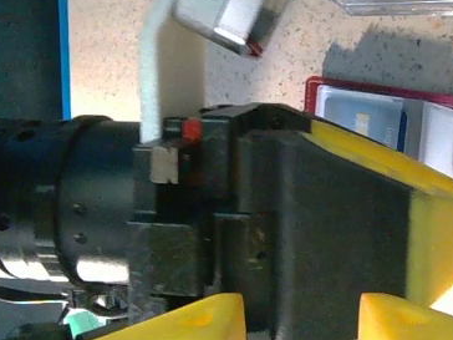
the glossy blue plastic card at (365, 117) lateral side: right
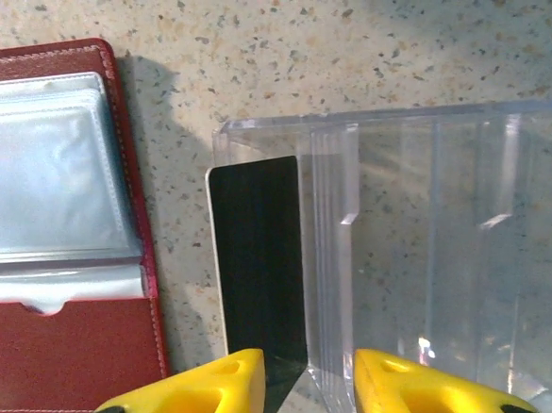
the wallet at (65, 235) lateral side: left
